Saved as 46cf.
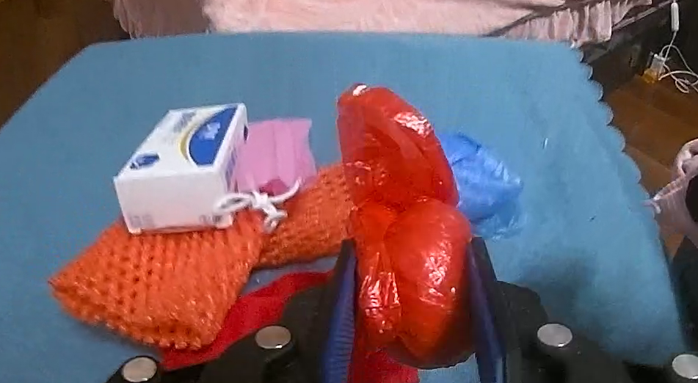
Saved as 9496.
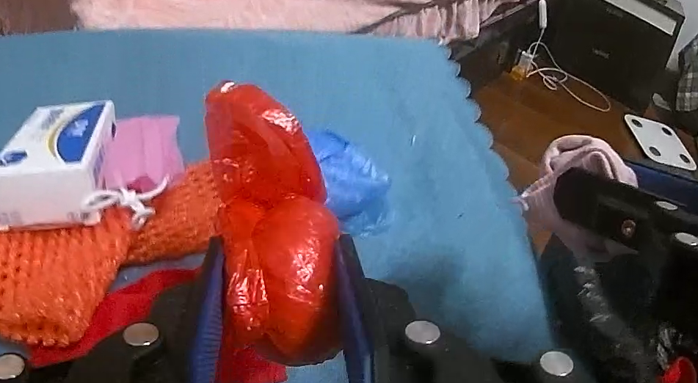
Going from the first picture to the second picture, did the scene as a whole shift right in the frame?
No.

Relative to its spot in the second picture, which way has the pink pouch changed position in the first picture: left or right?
Right.

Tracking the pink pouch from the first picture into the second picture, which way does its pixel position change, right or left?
Left.

